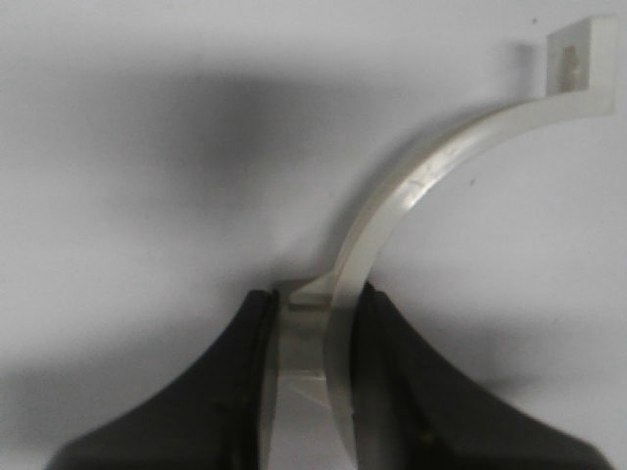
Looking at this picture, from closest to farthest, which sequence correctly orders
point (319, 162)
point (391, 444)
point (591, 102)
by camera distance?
1. point (391, 444)
2. point (591, 102)
3. point (319, 162)

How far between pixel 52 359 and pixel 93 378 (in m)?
0.011

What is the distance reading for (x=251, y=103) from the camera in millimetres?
126

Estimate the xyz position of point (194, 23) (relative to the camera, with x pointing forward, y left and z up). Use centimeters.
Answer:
(12.3, 3.0, 4.8)

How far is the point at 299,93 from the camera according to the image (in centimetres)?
12.7

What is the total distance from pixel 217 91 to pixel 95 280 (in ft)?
0.190

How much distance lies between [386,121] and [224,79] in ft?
0.148

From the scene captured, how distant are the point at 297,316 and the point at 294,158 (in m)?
0.043

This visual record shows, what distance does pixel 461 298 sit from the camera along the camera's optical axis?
0.493 ft

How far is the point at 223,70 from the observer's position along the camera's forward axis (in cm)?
12.6

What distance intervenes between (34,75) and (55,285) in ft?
0.168

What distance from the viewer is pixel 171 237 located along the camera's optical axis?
12.7cm

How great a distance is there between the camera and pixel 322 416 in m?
0.141

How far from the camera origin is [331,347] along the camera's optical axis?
0.388 ft

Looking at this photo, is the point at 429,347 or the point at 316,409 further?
the point at 316,409

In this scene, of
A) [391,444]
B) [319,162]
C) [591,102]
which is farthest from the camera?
[319,162]

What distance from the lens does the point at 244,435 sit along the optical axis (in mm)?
69

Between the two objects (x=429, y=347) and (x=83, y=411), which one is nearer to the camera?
(x=429, y=347)

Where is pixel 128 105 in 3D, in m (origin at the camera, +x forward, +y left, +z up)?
(0.121, 0.047, 0.027)

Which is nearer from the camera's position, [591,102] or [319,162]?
[591,102]

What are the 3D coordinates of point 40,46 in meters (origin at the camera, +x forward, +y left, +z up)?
(0.115, 0.065, 0.040)

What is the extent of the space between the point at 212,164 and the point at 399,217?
0.051 meters

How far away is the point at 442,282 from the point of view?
0.148 meters
